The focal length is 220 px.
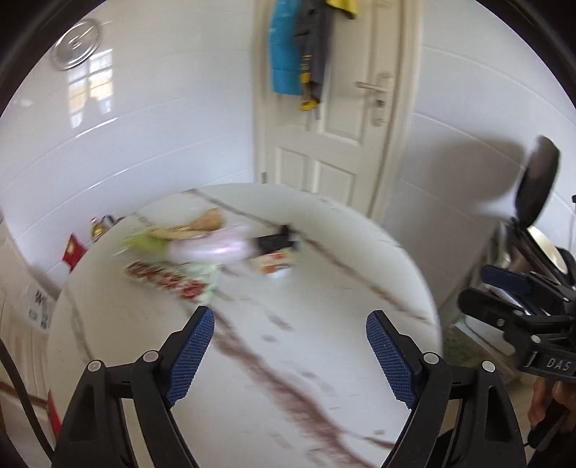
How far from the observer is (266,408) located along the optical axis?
0.153m

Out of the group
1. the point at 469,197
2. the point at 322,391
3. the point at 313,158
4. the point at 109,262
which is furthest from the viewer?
the point at 313,158

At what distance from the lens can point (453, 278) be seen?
0.794m

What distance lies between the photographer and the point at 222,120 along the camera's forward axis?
3.783 feet

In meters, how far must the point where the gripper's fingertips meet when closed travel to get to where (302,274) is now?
0.138

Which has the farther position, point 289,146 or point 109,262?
point 289,146

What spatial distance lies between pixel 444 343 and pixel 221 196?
84.9 cm

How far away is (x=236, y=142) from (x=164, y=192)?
1.782ft

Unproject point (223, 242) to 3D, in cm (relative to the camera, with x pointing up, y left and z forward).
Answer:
(0.8, 7.8, 26.8)

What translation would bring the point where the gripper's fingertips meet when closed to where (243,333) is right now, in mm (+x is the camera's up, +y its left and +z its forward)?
(-46, 43, 77)

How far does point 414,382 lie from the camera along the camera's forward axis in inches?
2.48

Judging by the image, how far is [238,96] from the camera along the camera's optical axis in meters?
1.129

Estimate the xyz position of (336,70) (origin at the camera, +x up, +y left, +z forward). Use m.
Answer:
(0.774, -0.207, 0.749)

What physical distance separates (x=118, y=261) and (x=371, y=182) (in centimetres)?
95.2

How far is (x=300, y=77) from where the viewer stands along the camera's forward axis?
2.709 ft

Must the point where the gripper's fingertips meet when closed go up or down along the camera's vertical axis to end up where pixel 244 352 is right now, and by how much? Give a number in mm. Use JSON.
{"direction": "down", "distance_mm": 60}

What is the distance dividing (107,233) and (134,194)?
86.6cm

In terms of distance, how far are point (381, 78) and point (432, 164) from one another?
384 millimetres

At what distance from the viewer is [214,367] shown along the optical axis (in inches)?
7.01

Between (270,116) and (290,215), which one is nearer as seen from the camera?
(290,215)

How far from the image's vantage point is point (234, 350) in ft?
0.632

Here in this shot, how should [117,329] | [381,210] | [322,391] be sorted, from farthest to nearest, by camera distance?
[381,210] > [117,329] > [322,391]

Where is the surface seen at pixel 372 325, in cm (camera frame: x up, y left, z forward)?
(-3.8, -4.2, 10.5)

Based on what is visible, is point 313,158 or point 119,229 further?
point 313,158

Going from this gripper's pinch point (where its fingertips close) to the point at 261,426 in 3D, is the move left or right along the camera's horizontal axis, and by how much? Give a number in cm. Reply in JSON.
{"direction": "left", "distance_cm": 2.1}

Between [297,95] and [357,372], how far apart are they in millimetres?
1191

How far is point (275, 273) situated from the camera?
0.877 ft
